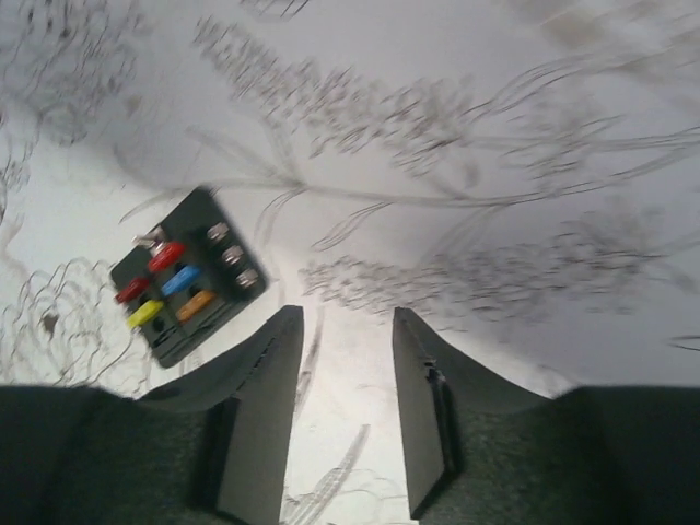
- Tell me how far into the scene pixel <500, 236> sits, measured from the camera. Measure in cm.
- Approximately 19.2 centimeters
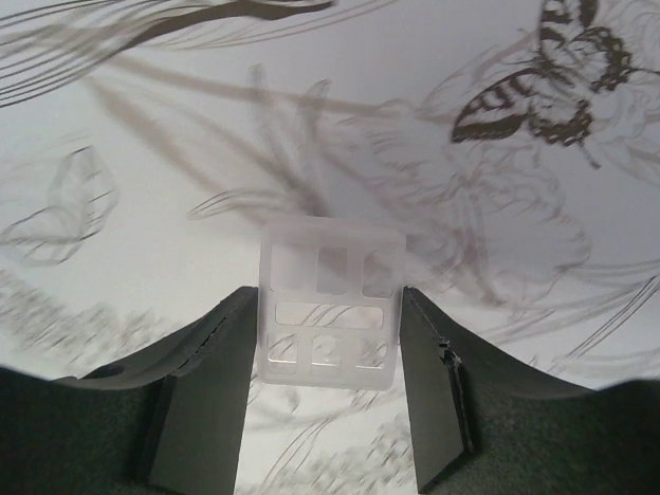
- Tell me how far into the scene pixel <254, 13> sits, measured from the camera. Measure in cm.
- Approximately 17.8 centimeters
